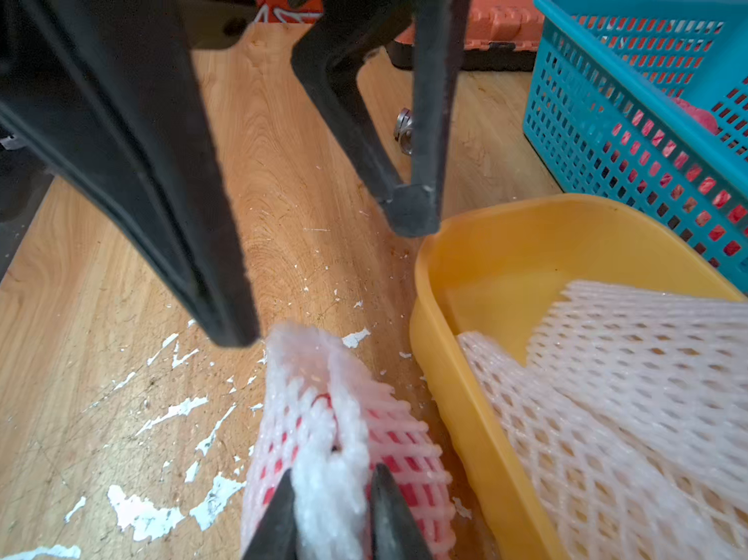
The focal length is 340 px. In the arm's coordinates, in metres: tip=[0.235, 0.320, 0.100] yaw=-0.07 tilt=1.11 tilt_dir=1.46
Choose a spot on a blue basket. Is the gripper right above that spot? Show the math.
Blue basket: at (646, 103)
Going straight down, the gripper lands at: (339, 484)
Gap right in the picture: about 0.186 m
Gap up in the picture: about 0.194 m
Picture right, in the arm's axes = (cos(yaw), sin(yaw)) = (cos(-0.07), sin(-0.07)) = (0.998, -0.070)
Picture up, in the arm's axes = (-sin(yaw), cos(yaw)) = (0.070, 0.998)
Move = gap right * picture right + gap up * picture up = 0.186 * (0.998, -0.070) + 0.194 * (0.070, 0.998) = (0.199, 0.181) m
New position = tip + move = (0.235, 0.320) + (0.199, 0.181) = (0.434, 0.501) m
Length of the move = sqrt(0.199^2 + 0.181^2) = 0.269 m
Lined up (within 0.02 m)? 0.269 >= 0.02, so no
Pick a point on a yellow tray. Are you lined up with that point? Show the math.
Yellow tray: at (515, 233)
Going straight down, the gripper lands at: (339, 484)
Gap right in the picture: about 0.116 m
Gap up in the picture: about 0.141 m
Picture right, in the arm's axes = (cos(yaw), sin(yaw)) = (cos(-0.07), sin(-0.07)) = (0.998, -0.070)
Picture up, in the arm's axes = (-sin(yaw), cos(yaw)) = (0.070, 0.998)
Move = gap right * picture right + gap up * picture up = 0.116 * (0.998, -0.070) + 0.141 * (0.070, 0.998) = (0.126, 0.133) m
New position = tip + move = (0.235, 0.320) + (0.126, 0.133) = (0.361, 0.453) m
Length of the move = sqrt(0.126^2 + 0.133^2) = 0.183 m
Lined up (within 0.02 m)? 0.183 >= 0.02, so no
